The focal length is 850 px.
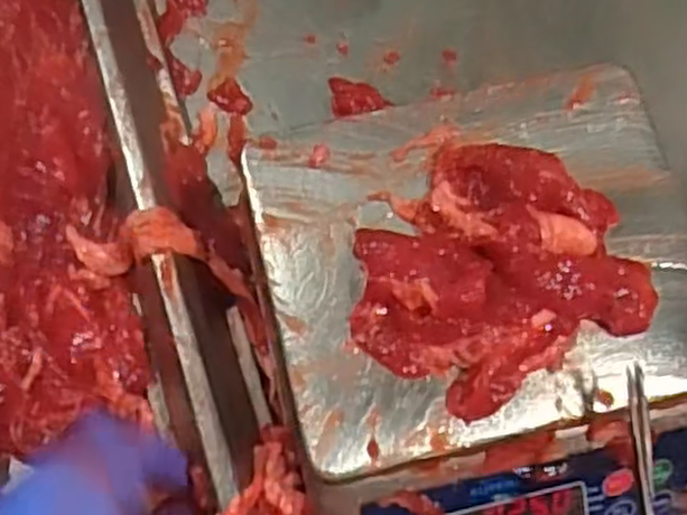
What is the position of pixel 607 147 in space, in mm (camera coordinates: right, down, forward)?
(144, -60, 460)

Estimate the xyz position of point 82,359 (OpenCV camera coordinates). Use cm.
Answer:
(-15.8, 6.2, 51.2)

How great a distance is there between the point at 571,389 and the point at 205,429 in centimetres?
19.8

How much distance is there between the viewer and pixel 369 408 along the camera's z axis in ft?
1.34

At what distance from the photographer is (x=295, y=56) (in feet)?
2.08

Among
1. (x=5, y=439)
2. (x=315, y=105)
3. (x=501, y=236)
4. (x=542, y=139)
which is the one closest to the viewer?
(x=501, y=236)

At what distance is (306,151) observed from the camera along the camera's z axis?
45.8 cm

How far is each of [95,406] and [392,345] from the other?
0.20 metres

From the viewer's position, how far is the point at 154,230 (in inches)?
20.10

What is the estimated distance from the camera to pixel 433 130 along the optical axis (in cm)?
46.0

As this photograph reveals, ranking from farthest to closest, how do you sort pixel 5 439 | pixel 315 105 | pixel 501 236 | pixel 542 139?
pixel 315 105
pixel 5 439
pixel 542 139
pixel 501 236

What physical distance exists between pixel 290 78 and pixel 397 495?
0.33 meters

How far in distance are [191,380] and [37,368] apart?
0.10 metres

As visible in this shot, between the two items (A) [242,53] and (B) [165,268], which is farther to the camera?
(A) [242,53]

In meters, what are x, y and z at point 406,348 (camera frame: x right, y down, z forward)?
(0.030, 0.044, 0.411)

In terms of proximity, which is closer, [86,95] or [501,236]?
[501,236]

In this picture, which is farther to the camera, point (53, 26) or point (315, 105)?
point (315, 105)

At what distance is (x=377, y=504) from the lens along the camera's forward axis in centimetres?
43.0

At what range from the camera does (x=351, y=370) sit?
41.4 cm

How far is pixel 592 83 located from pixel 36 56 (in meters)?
0.35

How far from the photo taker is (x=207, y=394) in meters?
0.48

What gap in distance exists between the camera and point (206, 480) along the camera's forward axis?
469 millimetres

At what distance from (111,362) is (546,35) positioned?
40.3 cm
